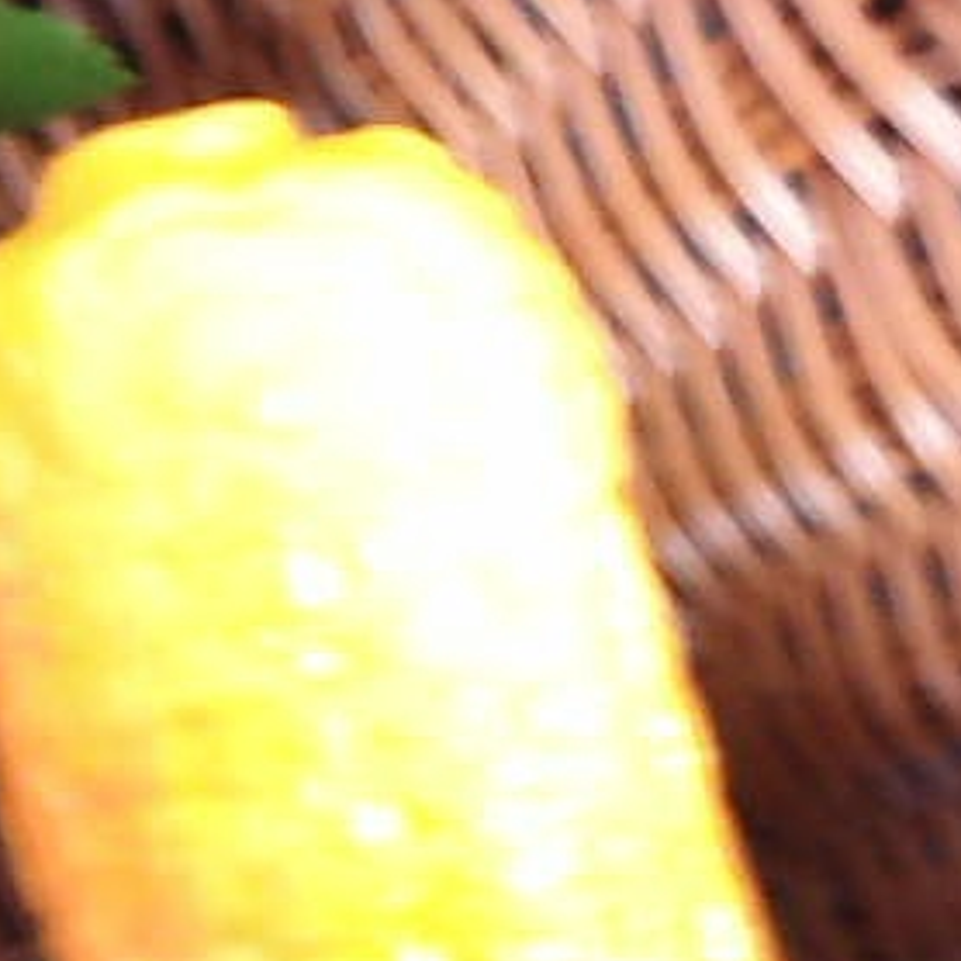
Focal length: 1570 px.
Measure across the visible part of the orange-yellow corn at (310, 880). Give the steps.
Actual size ≈ 4.5 cm
Edges: (49, 959), (717, 757)
Size in pixels = √((717 - 49)² + (959 - 757)²) = 698 px
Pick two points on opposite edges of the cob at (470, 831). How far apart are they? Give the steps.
Actual size ≈ 4.5 cm
Edges: (48, 958), (717, 757)
Size in pixels = √((717 - 48)² + (958 - 757)²) = 699 px
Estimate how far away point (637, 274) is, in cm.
12.2
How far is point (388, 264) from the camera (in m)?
0.090
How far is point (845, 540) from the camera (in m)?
0.120
